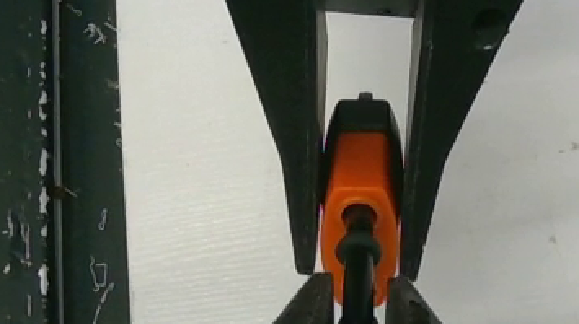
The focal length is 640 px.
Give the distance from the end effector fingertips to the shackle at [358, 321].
around 0.6 inches
